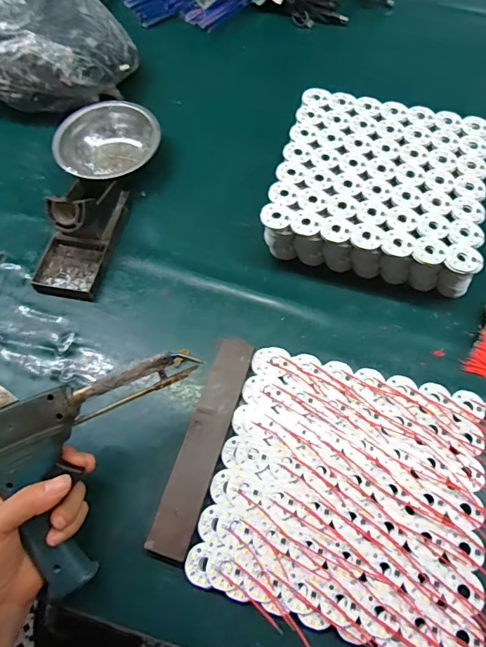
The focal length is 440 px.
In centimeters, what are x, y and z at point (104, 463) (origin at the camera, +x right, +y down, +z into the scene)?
(-12.8, 12.9, 40.7)

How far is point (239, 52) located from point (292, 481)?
61.7cm

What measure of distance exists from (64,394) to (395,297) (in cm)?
34.5

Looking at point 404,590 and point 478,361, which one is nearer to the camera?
point 404,590

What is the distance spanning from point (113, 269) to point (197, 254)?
97 mm

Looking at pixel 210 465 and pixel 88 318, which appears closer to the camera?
pixel 210 465

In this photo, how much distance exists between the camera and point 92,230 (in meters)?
0.487

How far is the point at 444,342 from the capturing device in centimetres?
45.5

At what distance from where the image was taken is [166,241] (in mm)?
521

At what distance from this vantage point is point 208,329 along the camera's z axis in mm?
465

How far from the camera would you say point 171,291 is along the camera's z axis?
48.8 cm

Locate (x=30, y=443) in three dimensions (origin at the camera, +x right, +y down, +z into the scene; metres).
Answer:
(-0.160, 0.090, 0.334)

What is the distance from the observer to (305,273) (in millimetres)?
500

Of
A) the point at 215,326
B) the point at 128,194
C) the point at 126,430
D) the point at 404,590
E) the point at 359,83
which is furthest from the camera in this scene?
the point at 359,83

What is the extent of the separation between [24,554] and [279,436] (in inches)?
8.71

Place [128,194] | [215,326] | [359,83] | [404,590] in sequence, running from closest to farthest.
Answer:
[404,590] < [215,326] < [128,194] < [359,83]

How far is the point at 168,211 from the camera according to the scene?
545 millimetres

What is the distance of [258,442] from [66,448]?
0.163 m

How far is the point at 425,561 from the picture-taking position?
1.167ft

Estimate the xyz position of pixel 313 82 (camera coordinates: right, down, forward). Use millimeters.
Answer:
(105, -357, 654)

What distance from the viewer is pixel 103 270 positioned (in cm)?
49.7

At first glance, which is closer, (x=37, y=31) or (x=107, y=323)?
(x=107, y=323)

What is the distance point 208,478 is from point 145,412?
91mm
